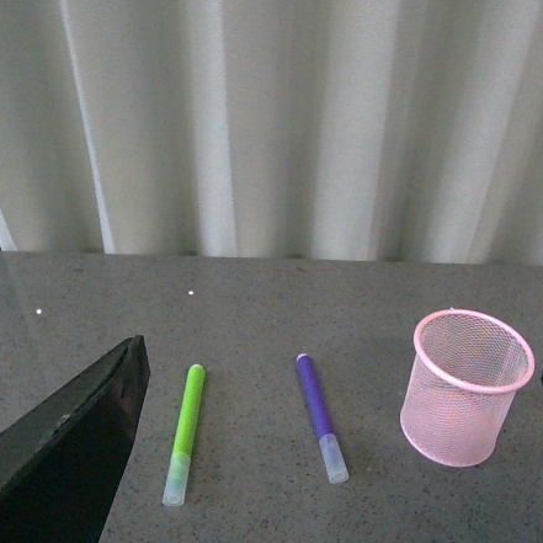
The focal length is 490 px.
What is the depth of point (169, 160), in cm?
61.3
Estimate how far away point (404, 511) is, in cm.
36.0
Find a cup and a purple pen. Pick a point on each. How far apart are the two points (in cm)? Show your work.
Cup: pixel (464, 386), depth ≈ 34.2 cm
Purple pen: pixel (320, 415), depth ≈ 42.1 cm
Gap across the image ≈ 10.7 cm
Depth gap = 42.1 - 34.2 = 7.9 cm
Total distance = sqrt(gap across the image^2 + depth gap^2) = sqrt(10.7^2 + 7.9^2) = 13.3 cm
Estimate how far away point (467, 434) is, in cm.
37.0
